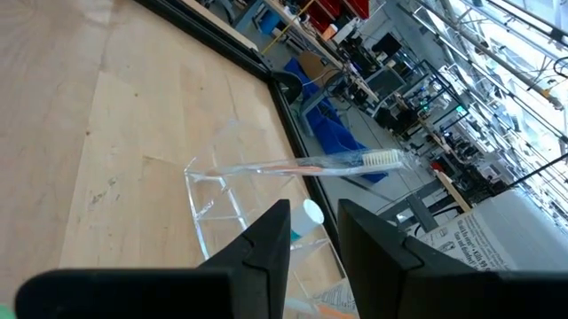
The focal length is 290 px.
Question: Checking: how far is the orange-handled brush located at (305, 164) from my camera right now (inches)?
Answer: 10.5 inches

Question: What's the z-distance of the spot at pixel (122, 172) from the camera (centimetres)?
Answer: 23.6 centimetres

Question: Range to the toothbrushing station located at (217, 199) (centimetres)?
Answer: 29.7 centimetres

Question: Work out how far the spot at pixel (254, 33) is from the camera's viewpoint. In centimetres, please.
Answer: 341.2 centimetres

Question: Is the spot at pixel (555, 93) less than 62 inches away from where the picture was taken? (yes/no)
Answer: no

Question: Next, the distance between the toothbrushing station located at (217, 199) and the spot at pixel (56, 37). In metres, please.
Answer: 0.222 metres

